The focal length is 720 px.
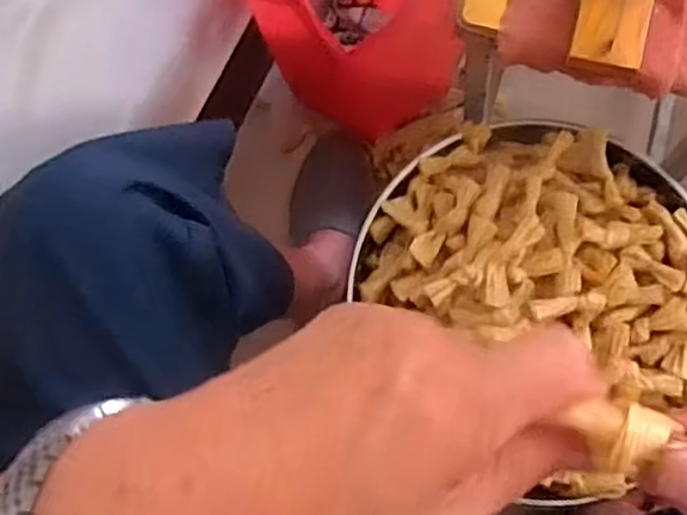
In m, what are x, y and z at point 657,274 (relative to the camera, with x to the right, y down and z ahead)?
(0.237, 0.013, 0.525)

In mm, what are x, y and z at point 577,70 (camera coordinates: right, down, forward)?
(160, -127, 467)

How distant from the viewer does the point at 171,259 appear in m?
0.482

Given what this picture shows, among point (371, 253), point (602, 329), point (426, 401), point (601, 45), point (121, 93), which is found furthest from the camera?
point (121, 93)

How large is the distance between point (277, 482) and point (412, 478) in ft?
0.116

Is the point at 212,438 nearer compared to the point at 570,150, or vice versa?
the point at 212,438

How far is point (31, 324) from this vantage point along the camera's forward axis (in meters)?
0.444

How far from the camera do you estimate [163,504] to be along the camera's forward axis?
199 millimetres

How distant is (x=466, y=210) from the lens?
0.541 meters

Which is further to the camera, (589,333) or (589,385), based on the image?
(589,333)

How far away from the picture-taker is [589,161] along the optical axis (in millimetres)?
558

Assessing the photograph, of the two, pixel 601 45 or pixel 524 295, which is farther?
pixel 524 295

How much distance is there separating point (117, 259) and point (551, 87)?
0.761 meters

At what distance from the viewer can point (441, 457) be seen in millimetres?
200

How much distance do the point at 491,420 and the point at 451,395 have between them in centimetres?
1.4

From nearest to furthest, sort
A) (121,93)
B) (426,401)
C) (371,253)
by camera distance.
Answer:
(426,401) < (371,253) < (121,93)

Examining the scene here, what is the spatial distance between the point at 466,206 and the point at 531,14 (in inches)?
5.89

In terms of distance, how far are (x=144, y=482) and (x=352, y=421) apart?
56mm

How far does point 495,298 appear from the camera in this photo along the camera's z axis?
1.684 ft

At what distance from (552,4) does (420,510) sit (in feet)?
1.267

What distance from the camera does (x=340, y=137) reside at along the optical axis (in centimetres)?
90.3

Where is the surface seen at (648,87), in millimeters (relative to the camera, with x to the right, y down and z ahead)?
(204, -114, 456)

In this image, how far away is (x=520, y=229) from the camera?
1.707 feet
